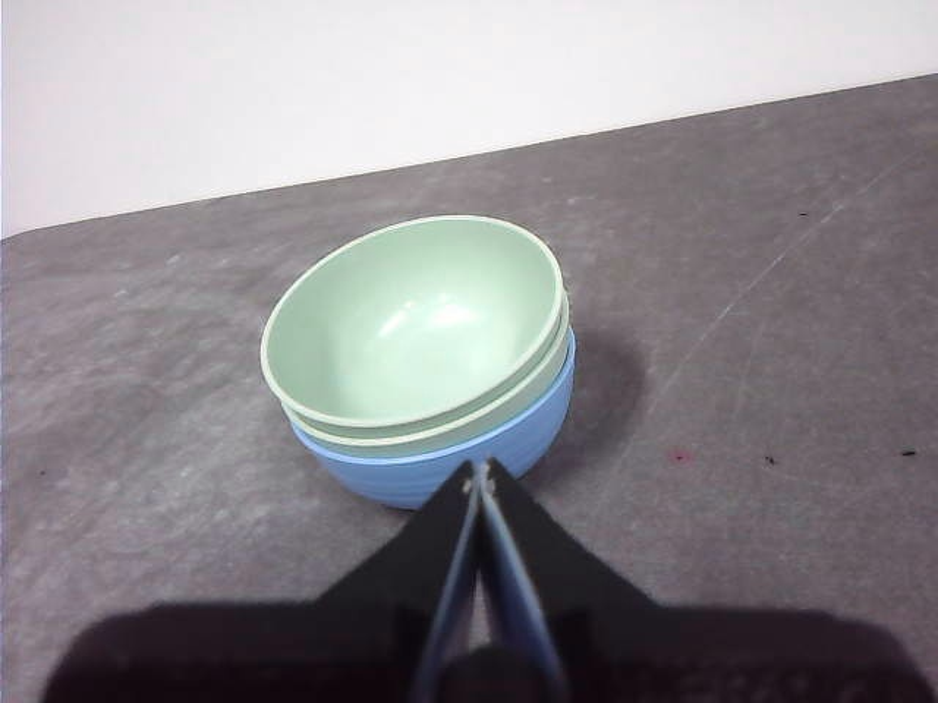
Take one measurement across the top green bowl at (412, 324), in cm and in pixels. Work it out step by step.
True size ≈ 12.8 cm
Edges: (272, 388), (555, 261)
Size in the image = √((555 − 272)² + (388 − 261)²) = 310 px
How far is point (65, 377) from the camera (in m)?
0.52
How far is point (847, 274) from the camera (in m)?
0.39
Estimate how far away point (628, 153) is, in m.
0.65
